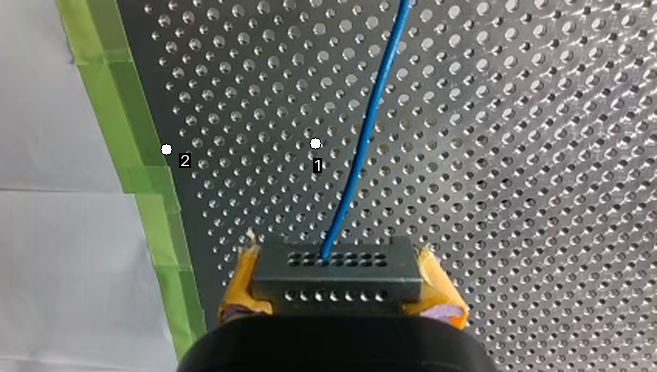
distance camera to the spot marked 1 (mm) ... 397
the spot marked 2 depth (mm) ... 415
